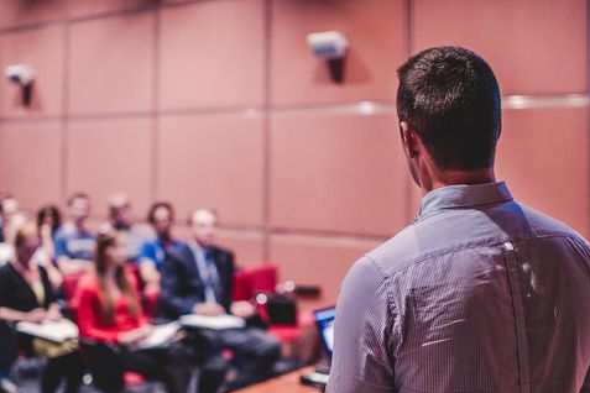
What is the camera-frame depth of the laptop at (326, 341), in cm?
342.6
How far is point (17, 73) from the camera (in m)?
8.383
